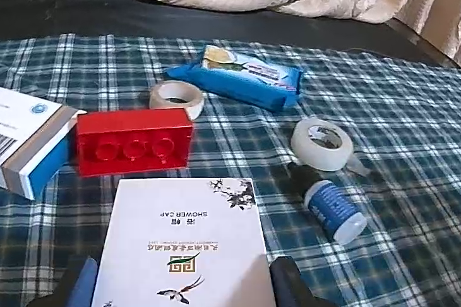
### Relative to the small blue-capped bottle, is the blue packet on the left or the right in the image?
left

### Is the blue packet at a larger or smaller distance from the camera than the small blue-capped bottle? Say farther or closer.
farther

### To get the small blue-capped bottle to the blue packet, which way does it have to go in the frame: down or up?
up

